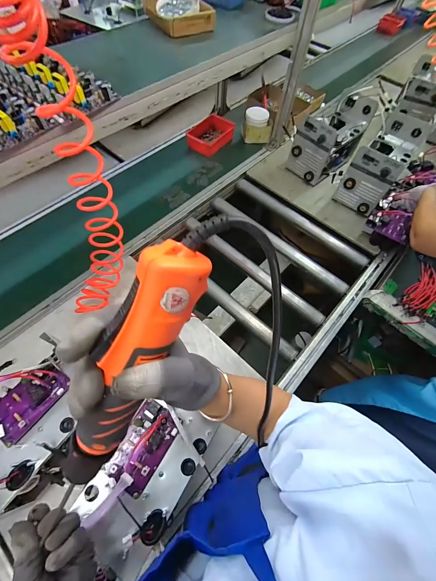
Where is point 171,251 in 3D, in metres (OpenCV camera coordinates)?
(-0.030, -0.025, 0.164)

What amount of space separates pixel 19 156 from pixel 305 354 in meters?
0.78

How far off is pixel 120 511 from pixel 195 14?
3.835 feet

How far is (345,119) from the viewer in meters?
1.03

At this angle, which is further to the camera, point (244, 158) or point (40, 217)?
point (244, 158)

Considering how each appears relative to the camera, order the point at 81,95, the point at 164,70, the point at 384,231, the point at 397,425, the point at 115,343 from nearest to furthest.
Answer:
the point at 115,343
the point at 81,95
the point at 164,70
the point at 397,425
the point at 384,231

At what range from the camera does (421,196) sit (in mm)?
842

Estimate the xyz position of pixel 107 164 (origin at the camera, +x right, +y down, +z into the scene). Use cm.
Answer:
(-44.4, -50.7, 103.9)

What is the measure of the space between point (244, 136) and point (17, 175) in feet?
3.03

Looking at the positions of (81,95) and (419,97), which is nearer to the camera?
(81,95)

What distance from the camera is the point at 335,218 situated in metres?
0.98

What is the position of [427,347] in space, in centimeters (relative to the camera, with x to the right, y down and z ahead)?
(59.9, 16.4, 74.0)

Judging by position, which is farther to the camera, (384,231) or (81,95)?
(384,231)

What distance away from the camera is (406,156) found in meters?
0.94

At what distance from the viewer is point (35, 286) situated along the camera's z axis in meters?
0.77

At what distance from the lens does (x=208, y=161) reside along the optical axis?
109.6 centimetres

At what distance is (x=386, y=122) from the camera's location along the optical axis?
953mm

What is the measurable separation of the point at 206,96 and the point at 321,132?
605 mm

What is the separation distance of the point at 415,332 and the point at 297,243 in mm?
557

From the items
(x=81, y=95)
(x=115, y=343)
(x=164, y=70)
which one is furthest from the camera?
(x=164, y=70)

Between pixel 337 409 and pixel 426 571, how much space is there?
0.531 ft

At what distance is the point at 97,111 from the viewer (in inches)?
20.84

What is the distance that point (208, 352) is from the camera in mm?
712
